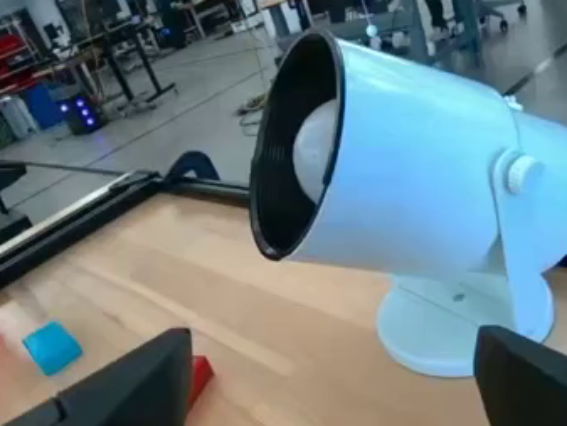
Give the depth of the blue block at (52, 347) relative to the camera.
roughly 18.1 in

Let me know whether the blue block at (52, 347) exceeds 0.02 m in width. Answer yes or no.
yes

